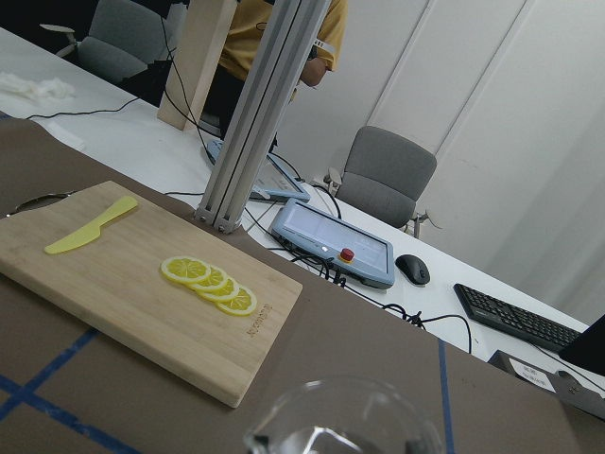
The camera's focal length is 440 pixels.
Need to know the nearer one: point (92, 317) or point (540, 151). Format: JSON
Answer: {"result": "point (92, 317)"}
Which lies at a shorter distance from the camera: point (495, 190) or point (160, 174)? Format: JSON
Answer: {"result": "point (160, 174)"}
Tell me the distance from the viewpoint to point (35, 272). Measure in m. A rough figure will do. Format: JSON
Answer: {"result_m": 0.4}
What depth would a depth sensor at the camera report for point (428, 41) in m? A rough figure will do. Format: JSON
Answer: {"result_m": 2.3}
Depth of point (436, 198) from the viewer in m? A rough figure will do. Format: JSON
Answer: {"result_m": 2.5}
